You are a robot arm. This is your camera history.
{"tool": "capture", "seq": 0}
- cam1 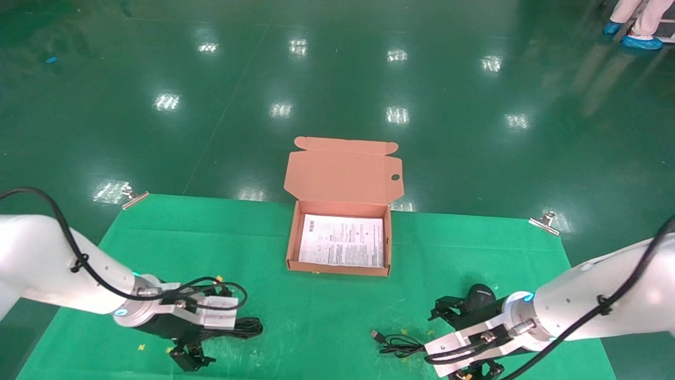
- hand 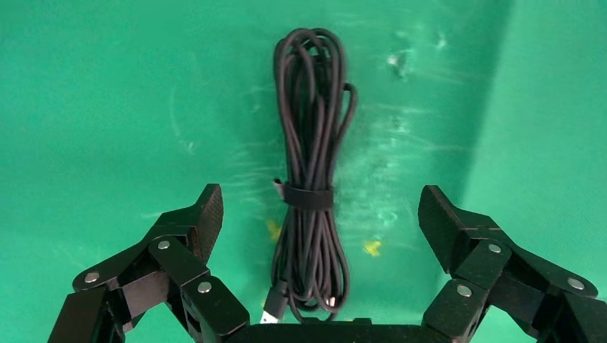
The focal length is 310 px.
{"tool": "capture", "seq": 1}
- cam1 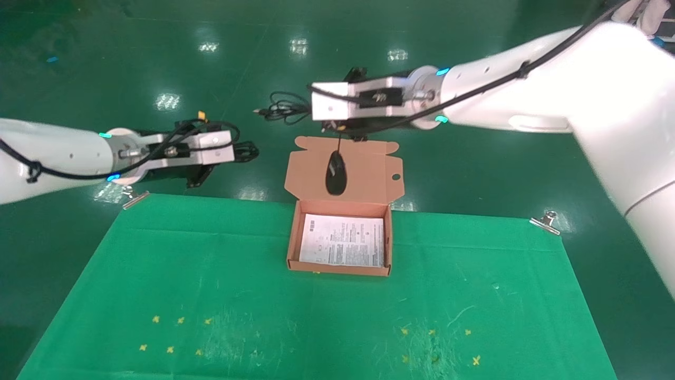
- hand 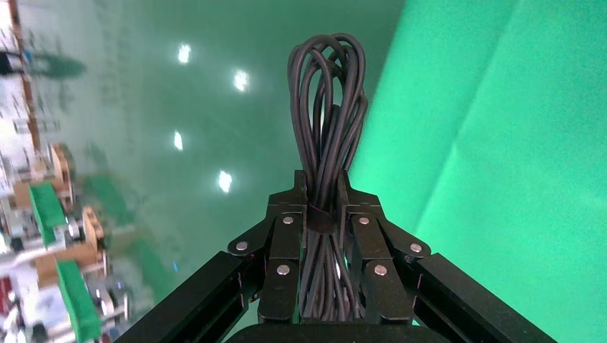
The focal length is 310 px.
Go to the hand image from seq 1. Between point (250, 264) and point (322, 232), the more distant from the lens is point (322, 232).
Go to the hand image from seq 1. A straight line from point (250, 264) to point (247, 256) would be 3 millimeters long.
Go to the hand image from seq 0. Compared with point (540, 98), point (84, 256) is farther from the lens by 55 millimeters.
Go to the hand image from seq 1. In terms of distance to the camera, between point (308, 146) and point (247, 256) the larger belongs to point (308, 146).
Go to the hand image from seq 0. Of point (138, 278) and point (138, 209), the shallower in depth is point (138, 278).
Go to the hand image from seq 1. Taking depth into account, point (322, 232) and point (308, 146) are 44 millimeters apart.
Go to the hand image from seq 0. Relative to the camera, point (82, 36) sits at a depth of 186 millimeters.
